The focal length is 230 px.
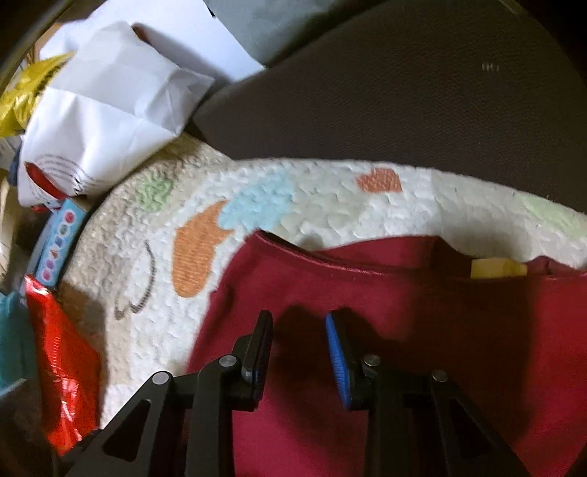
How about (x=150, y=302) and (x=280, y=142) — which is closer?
(x=150, y=302)

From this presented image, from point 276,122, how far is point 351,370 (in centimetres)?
25.6

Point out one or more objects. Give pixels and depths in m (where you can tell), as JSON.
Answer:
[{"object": "yellow tag", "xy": [495, 270]}, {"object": "white paper bag", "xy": [110, 121]}, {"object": "quilt", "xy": [330, 198], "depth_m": 0.187}, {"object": "garment", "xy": [404, 330], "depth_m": 0.099}, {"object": "red foil packet", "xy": [62, 371]}, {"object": "light blue box", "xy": [59, 242]}]

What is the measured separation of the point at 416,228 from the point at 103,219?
0.462m

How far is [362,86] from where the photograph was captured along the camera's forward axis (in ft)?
0.489

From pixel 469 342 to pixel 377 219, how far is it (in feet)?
0.352

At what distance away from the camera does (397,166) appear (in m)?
0.187

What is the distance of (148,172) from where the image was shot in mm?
318

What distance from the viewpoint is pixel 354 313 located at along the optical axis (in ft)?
0.374

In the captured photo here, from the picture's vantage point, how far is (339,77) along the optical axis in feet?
0.498

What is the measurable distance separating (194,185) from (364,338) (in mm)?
305

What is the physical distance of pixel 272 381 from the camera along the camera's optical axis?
4.36 inches

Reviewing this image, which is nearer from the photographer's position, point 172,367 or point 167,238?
point 172,367

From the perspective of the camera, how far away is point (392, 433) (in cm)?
4.3

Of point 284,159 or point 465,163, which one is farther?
point 284,159

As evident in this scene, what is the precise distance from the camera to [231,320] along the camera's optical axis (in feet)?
0.425

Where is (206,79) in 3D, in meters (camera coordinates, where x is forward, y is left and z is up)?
(0.282, 0.155, 0.317)

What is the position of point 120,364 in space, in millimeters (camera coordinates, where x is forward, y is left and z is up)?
(198, 217, -131)
